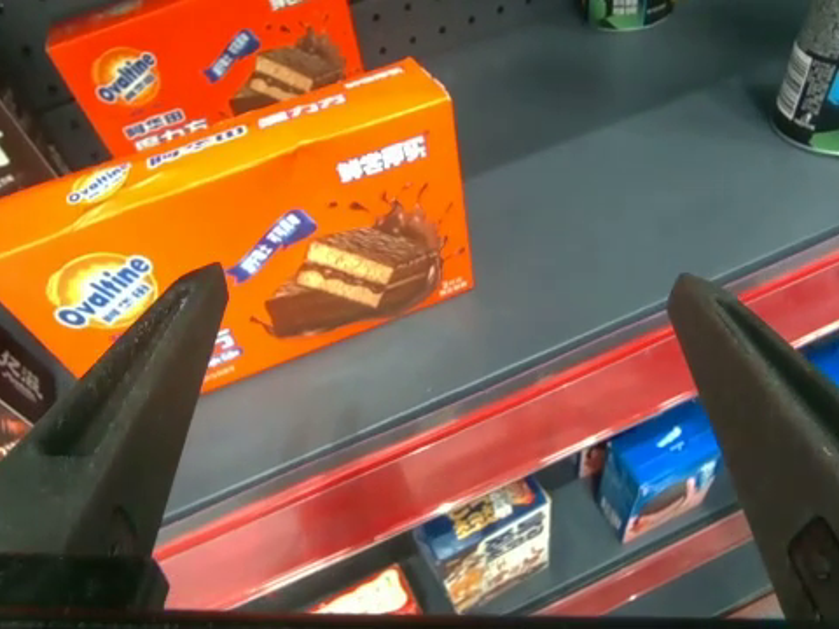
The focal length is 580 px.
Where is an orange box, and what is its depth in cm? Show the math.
Location: (310, 194)
Edge pixels: (23, 321), (458, 174)
Span in pixels = √((458 - 23)² + (321 - 174)²) = 459 px
True span ≈ 17.3 cm
Distance = focal length · true span / span in pixels = 580 · 17.3 / 459 = 21.9 cm
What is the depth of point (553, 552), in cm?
60.2
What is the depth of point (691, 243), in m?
0.280
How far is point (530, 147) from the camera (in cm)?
35.1
